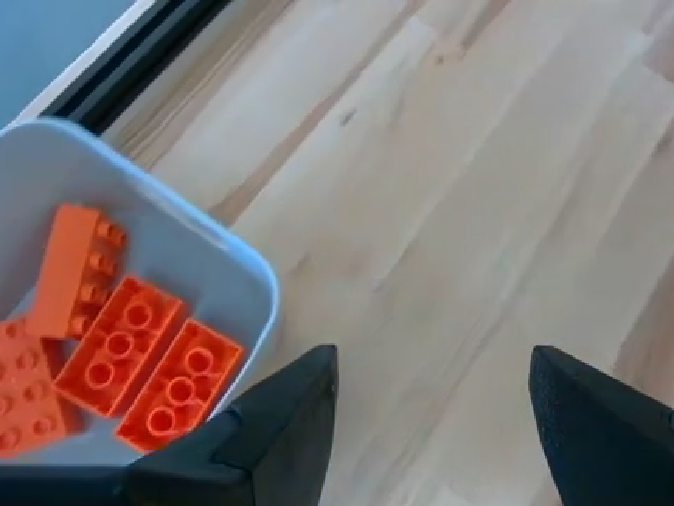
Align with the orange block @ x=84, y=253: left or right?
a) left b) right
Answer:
a)
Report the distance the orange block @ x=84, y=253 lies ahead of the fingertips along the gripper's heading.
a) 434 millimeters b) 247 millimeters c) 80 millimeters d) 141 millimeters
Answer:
d)
